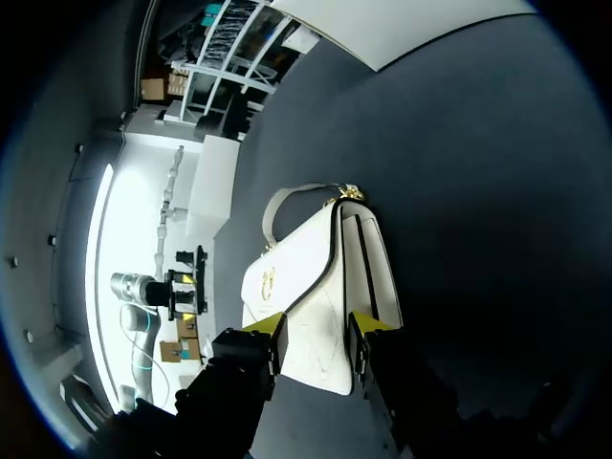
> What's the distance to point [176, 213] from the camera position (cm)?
181.0cm
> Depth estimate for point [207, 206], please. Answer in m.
0.572m
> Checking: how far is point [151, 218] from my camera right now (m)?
2.238m
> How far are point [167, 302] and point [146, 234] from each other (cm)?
268.2cm
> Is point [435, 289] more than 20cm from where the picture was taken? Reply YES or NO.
NO
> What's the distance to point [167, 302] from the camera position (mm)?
426mm
